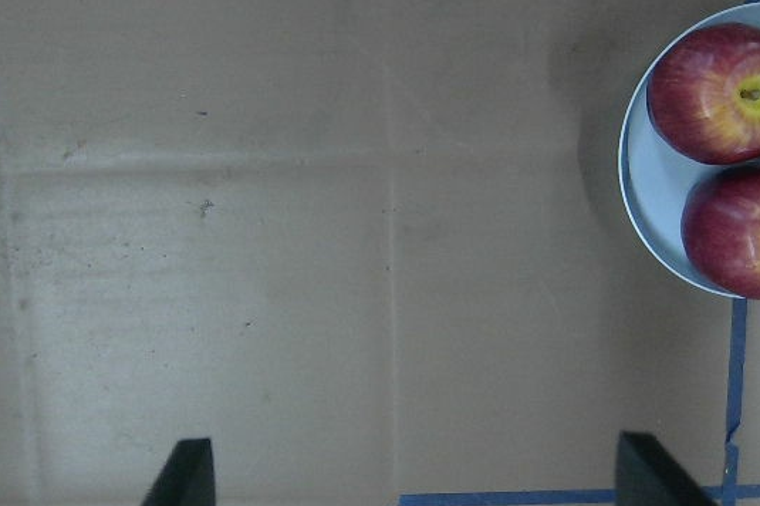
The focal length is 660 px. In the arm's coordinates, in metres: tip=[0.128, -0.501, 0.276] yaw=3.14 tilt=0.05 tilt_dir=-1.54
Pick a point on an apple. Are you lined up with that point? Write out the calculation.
Apple: pixel (726, 85)
Spot straight below the gripper: (383, 276)
Gap right in the image: about 0.183 m
Gap up in the image: about 0.109 m
Image right, in the arm's axes = (cos(yaw), sin(yaw)) = (cos(3.14), sin(3.14)) = (-1.000, 0.002)
Image up, in the arm's axes = (-sin(yaw), cos(yaw)) = (-0.002, -1.000)
Move = gap right * image right + gap up * image up = 0.183 * (-1.000, 0.002) + 0.109 * (-0.002, -1.000) = (-0.183, -0.109) m
New position = tip + move = (0.128, -0.501) + (-0.183, -0.109) = (-0.055, -0.610) m
Distance to move = sqrt((-0.183)^2 + (-0.109)^2) = 0.213 m
Lined up (within 0.02 m)? 0.213 >= 0.02, so no
